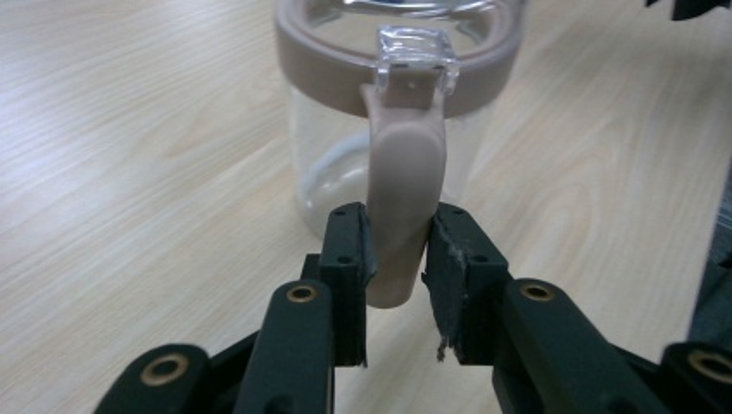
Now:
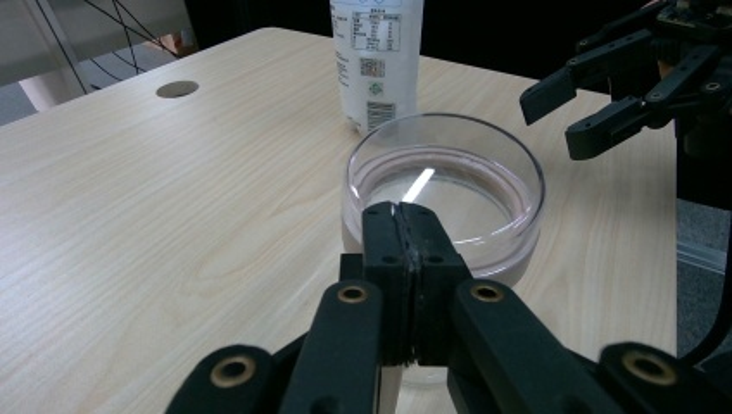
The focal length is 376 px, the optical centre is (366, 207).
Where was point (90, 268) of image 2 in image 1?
[168, 61]
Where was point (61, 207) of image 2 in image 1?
[135, 15]
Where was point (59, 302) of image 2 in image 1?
[143, 81]
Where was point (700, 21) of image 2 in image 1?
out of view
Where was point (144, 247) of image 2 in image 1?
[216, 52]
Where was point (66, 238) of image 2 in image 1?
[143, 37]
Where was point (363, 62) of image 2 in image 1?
out of view
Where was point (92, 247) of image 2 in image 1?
[168, 47]
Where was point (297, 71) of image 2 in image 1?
out of view
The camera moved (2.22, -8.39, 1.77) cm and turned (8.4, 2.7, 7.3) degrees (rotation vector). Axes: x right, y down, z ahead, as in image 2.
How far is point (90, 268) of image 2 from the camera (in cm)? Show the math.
In image 1: (168, 61)
Lens distortion: small
With the camera's turn undone = (168, 61) rotated by (-8.4, -2.7, -7.3) degrees = (140, 145)
Shift in y = 145 - 268 = -123 px
Pixels from centre = 145 - 207 = -62 px
Depth = (focal length * move down - pixels from centre * move ahead) / shift = (376 * (-8.39) - (-62) * 1.77) / (-123) = (-3154.64 - (-109.74)) / (-123) = -3044.9 / (-123) = 24.8 cm
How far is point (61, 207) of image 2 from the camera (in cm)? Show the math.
In image 1: (135, 15)
Lens distortion: small
With the camera's turn undone = (135, 15) rotated by (-8.4, -2.7, -7.3) degrees = (105, 106)
Shift in y = 106 - 207 = -101 px
Pixels from centre = 106 - 207 = -101 px
Depth = (focal length * move down - pixels from centre * move ahead) / shift = (376 * (-8.39) - (-101) * 1.77) / (-101) = (-3154.64 - (-178.77)) / (-101) = -2975.87 / (-101) = 29.5 cm
